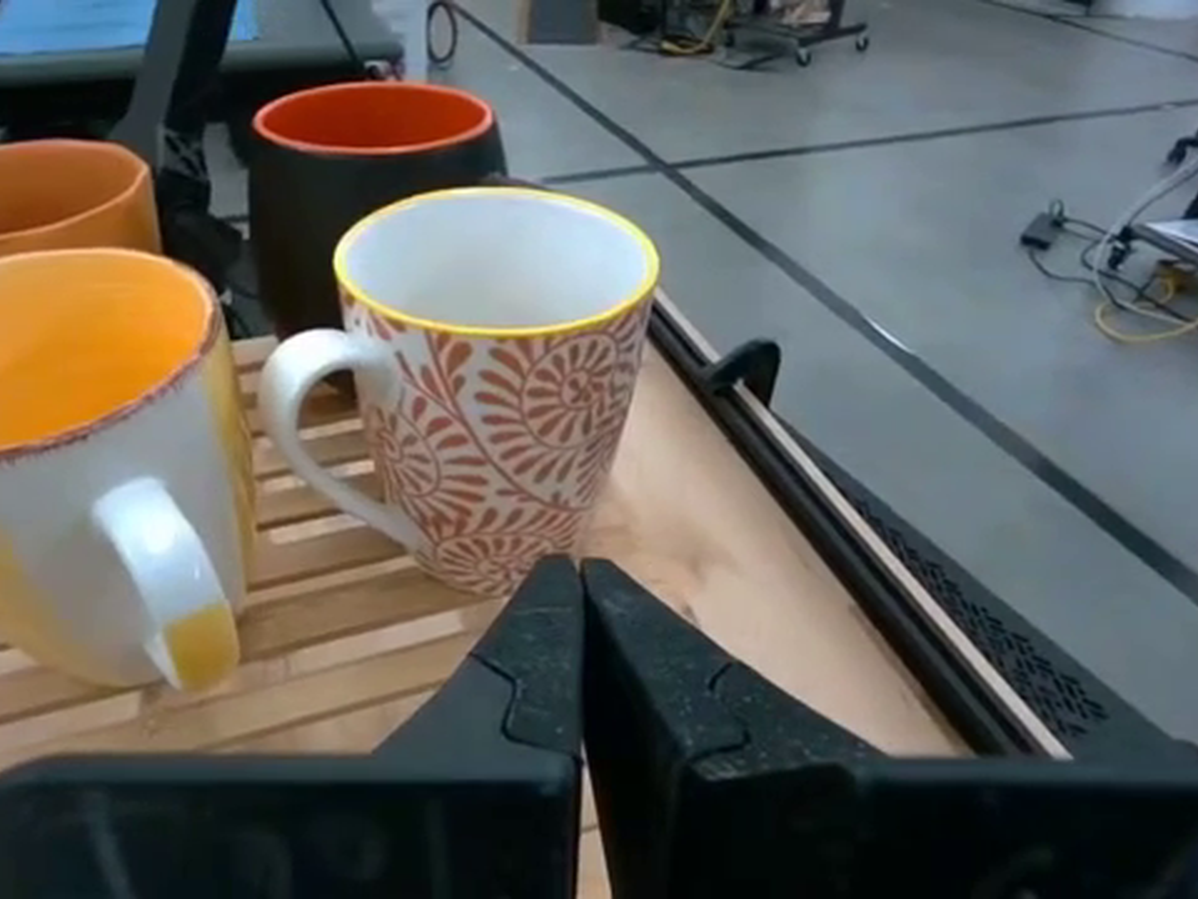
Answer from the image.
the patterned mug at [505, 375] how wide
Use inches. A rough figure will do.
Around 3in, I'd say.
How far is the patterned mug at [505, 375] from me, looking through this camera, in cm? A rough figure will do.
19cm.
